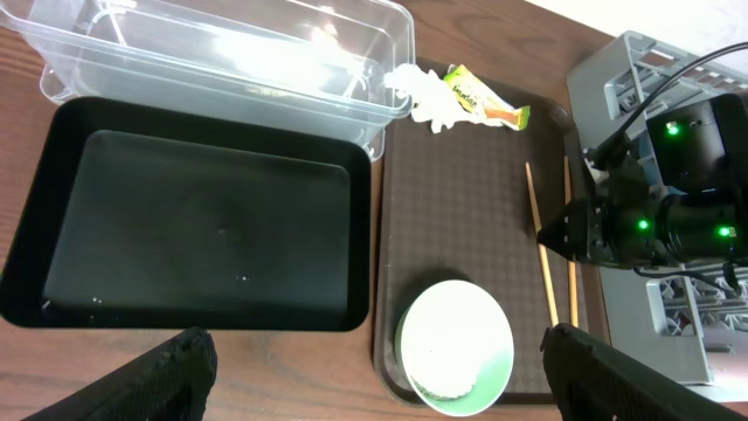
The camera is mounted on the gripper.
Input: hmm, the black tray located at 193,227... left of my hand or right? Reply in plain English.
Output: For alignment with the black tray located at 193,227, the direction of travel is left.
Input: how far till the fingertips are even with the black tray located at 193,227
Measure in millimetres. Roughly is fine. Reply in plain English.
Output: The gripper's remaining advance to be level with the black tray located at 193,227 is 235 millimeters.
